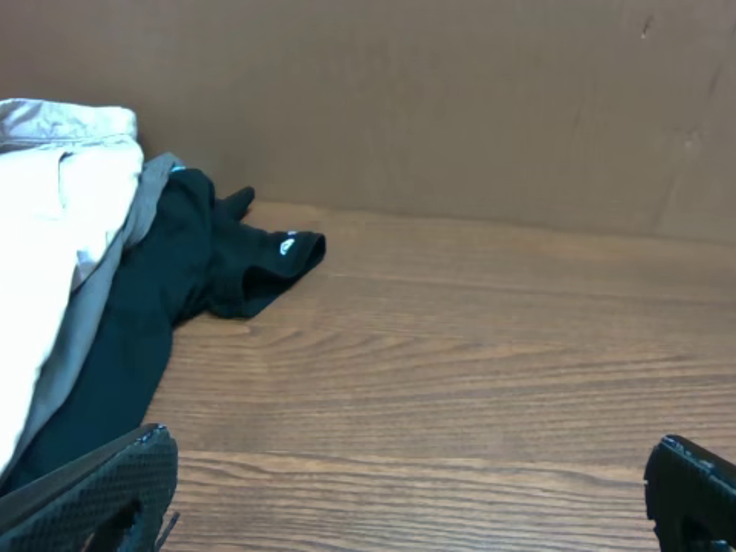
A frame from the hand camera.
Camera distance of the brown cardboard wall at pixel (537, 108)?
54.4 cm.
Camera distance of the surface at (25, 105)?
47.5 cm.
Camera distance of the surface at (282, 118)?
56.6 cm.
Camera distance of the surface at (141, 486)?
8.8 cm.
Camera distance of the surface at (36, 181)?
41.6 cm.
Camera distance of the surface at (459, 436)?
31.8 cm.
